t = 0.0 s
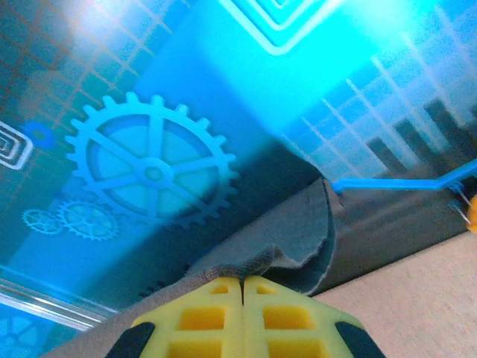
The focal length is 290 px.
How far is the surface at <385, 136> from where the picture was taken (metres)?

0.42 meters from the camera.

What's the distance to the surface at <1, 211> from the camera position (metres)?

The surface at <1, 211> sits about 0.57 meters away.

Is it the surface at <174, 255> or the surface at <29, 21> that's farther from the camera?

The farther one is the surface at <174, 255>.

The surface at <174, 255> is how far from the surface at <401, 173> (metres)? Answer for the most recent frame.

I'd say 0.48 meters.

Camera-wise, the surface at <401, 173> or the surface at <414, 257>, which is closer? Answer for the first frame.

The surface at <401, 173>, by the look of it.

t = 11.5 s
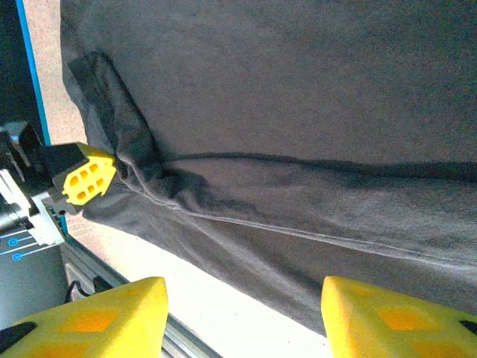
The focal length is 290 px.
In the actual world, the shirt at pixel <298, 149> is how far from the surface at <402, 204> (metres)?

My estimate is 0.07 meters.

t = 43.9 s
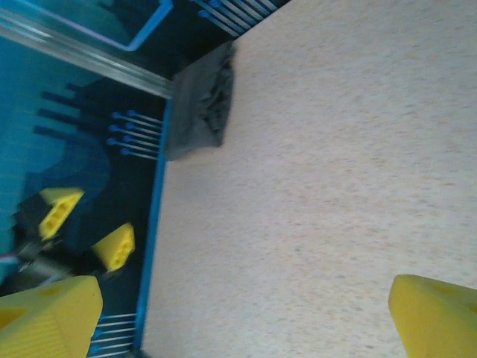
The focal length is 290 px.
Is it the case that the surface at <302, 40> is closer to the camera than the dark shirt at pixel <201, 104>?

yep

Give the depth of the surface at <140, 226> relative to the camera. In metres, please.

Estimated at 0.80 meters.

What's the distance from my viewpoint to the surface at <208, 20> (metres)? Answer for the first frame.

0.33 meters from the camera.

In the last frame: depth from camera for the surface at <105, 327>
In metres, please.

0.73 meters or so.

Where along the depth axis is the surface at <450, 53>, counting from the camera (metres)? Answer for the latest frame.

I'd say 0.29 meters.

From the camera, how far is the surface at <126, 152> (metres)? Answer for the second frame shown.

0.30 meters, roughly.

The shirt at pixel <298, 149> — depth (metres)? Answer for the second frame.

0.20 meters from the camera.

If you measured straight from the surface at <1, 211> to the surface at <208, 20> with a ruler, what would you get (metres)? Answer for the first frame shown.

My estimate is 0.56 meters.

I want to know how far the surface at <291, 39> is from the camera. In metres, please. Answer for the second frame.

0.19 meters from the camera.

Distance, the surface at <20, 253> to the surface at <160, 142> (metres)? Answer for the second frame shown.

About 0.56 meters apart.

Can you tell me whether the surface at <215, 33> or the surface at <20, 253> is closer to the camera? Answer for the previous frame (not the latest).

The surface at <215, 33> is nearer the lens.

